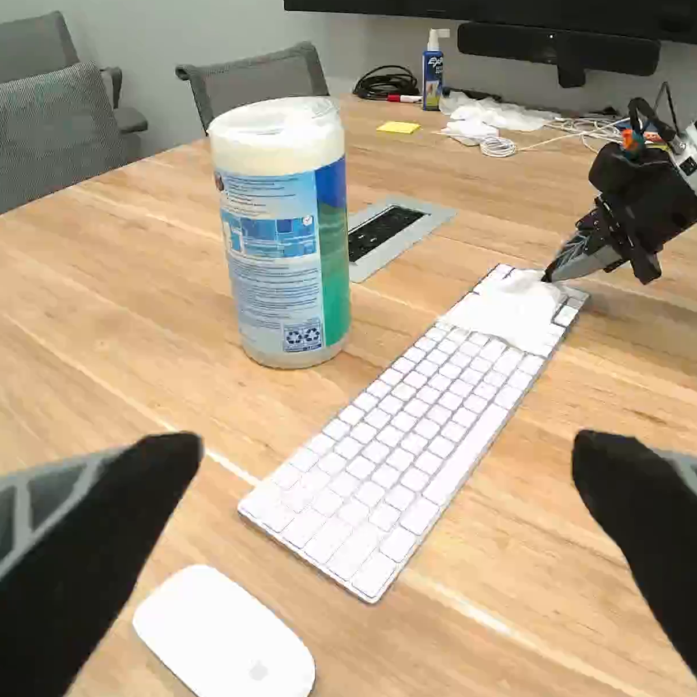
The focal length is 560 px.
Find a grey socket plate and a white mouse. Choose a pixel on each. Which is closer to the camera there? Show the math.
Grey socket plate: pixel (372, 262), depth ≈ 67.9 cm
White mouse: pixel (213, 635), depth ≈ 28.4 cm
Depths: 28.4 < 67.9
Closer: white mouse
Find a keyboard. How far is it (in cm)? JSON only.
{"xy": [366, 488], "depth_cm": 38.3}
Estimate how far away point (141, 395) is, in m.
0.471
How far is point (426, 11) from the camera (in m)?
1.348
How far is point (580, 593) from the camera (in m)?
0.323
